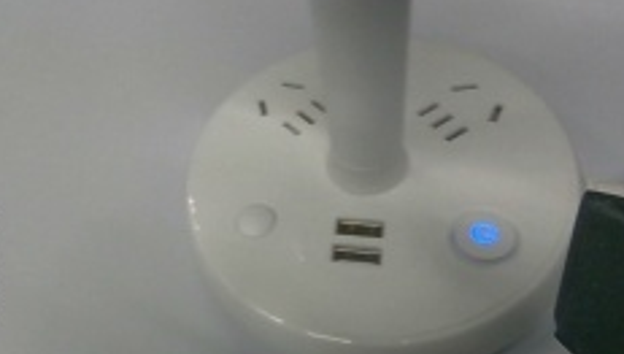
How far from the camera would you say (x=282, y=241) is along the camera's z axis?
172mm

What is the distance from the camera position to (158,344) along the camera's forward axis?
0.187 metres

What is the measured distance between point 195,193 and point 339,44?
7.4 cm

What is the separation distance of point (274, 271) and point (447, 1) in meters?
0.162

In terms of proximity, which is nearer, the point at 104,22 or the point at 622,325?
the point at 622,325

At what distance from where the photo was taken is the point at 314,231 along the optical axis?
0.569 feet

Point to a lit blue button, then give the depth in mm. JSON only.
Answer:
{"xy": [484, 236], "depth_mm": 167}

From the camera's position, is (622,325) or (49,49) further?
(49,49)

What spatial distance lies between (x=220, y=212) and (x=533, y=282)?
88 mm

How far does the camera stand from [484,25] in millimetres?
259

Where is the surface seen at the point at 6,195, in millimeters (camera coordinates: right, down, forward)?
(-128, 8, 229)

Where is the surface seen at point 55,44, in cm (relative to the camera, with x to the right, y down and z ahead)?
(-13.1, -6.8, 28.3)

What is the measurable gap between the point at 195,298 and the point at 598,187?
0.415 feet

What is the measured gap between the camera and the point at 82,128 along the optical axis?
0.247 m

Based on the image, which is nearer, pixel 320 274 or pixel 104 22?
pixel 320 274

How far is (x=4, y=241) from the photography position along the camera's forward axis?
21.5cm

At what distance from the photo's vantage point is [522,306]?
0.160 metres

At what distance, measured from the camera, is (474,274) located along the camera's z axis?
16.2 cm
